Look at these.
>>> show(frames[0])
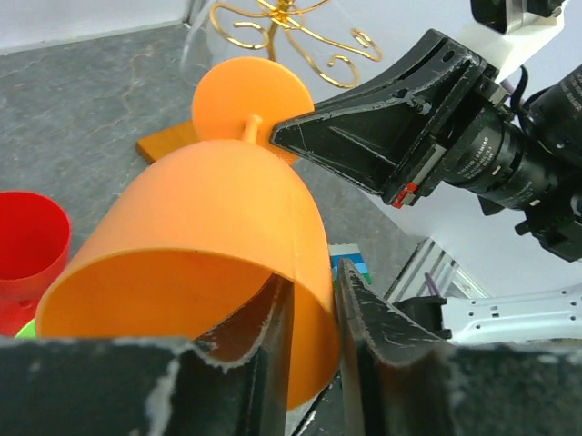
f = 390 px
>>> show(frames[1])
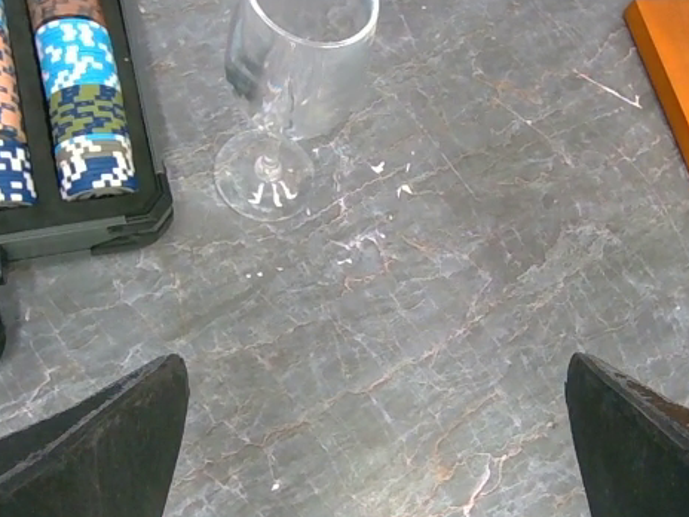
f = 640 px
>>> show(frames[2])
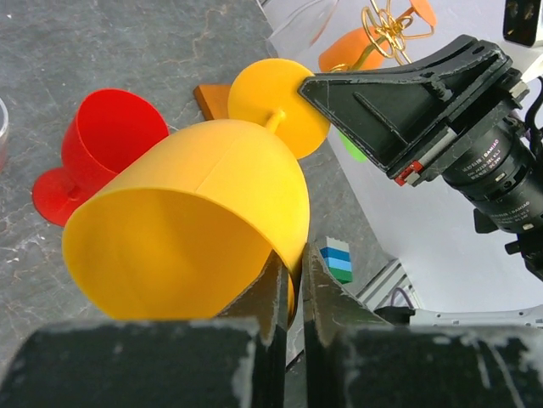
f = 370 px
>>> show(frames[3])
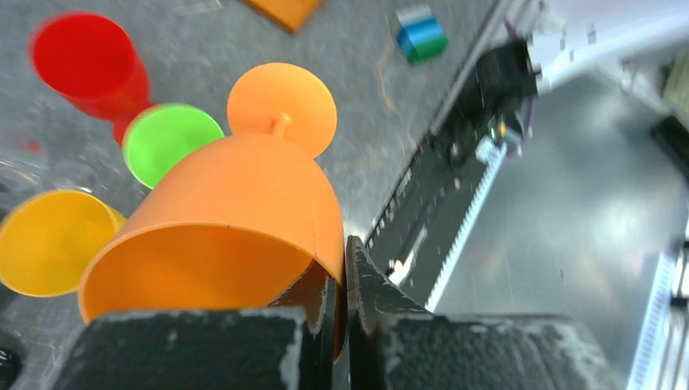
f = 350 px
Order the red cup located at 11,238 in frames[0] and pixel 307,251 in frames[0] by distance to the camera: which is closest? Pixel 307,251 in frames[0]
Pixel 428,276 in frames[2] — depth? 83.6 cm
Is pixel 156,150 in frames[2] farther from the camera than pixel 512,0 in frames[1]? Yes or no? No
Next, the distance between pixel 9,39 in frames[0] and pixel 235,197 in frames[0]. 73.3 cm
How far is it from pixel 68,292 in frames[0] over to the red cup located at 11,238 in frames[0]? 33.1 cm
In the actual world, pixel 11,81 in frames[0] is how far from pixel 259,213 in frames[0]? 67.7 cm
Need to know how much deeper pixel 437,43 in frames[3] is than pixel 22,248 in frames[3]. 28.0 cm
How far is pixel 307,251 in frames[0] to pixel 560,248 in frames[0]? 26.6 cm
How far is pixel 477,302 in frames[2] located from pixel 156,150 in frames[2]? 84.4 cm
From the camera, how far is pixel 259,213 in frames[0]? 11.9 cm
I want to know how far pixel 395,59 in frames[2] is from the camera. 48.9 cm
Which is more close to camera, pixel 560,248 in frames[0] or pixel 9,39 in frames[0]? Pixel 560,248 in frames[0]
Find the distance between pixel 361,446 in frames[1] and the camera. 39.8 cm
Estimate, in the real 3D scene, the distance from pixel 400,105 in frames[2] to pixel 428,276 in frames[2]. 70.9 cm
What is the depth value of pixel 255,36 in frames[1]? 27.8 cm
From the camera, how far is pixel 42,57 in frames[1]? 37.3 cm
